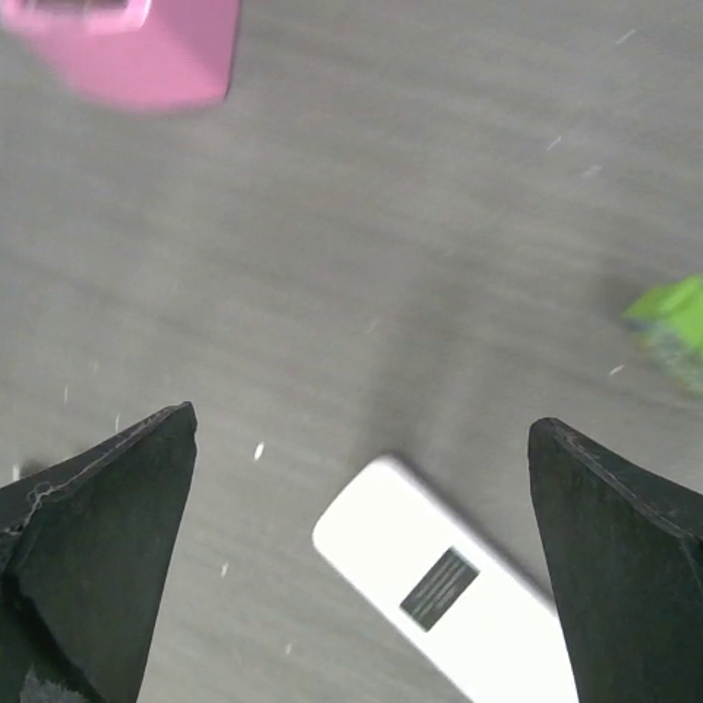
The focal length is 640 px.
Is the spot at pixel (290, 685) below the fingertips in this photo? Yes.
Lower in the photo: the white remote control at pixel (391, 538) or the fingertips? In the photo, the white remote control at pixel (391, 538) appears lower than the fingertips.
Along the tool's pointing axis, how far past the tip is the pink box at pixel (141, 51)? Around 20.8 centimeters to go.
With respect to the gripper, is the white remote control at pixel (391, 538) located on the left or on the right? Easy: right.
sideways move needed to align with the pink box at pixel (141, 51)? Approximately 10.3 centimeters to the left.
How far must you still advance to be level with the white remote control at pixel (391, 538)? About 3.4 centimeters.
